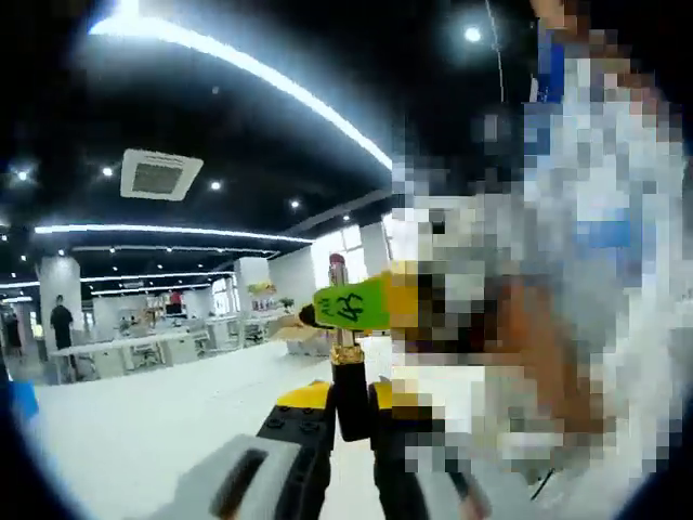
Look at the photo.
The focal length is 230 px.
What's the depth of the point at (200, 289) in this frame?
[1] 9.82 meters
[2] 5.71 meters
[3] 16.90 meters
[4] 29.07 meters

[2]

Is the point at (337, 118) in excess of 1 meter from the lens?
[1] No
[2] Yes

[2]

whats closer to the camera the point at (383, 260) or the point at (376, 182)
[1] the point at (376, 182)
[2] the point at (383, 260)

[1]

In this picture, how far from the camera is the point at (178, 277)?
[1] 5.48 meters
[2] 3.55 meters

[1]

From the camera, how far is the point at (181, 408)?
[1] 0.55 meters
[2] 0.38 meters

[2]

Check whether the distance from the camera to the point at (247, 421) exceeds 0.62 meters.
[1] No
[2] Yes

[1]

